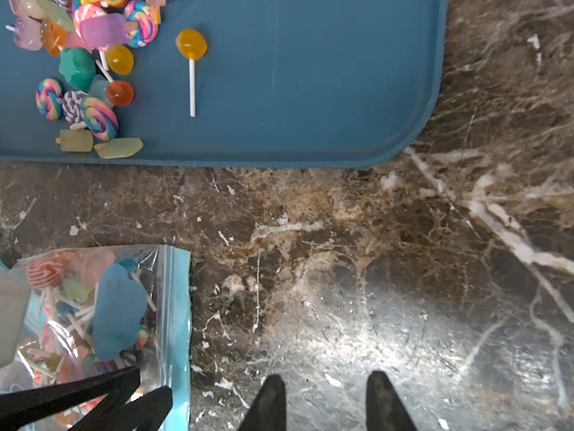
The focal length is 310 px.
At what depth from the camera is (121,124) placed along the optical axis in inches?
8.60

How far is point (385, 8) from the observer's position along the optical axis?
138mm

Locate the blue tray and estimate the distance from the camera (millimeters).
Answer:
[316,58], 154 millimeters

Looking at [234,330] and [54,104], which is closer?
[234,330]

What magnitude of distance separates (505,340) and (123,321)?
0.219 metres

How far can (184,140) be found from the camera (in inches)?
7.72

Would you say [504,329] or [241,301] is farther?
[241,301]

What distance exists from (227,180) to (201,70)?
0.198 feet

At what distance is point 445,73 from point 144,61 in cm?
17.6

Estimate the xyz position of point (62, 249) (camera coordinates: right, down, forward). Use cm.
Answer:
(-16.4, 2.4, 25.3)

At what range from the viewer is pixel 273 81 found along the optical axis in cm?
16.6

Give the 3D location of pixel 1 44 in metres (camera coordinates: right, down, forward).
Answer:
(-0.221, -0.125, 0.271)

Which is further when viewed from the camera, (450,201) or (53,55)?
(53,55)

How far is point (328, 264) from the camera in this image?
16.4 cm

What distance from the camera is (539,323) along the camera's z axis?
12.2cm

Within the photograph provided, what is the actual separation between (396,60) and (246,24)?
0.084 meters

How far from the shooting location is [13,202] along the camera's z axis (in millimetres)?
287

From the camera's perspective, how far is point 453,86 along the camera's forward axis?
0.430ft
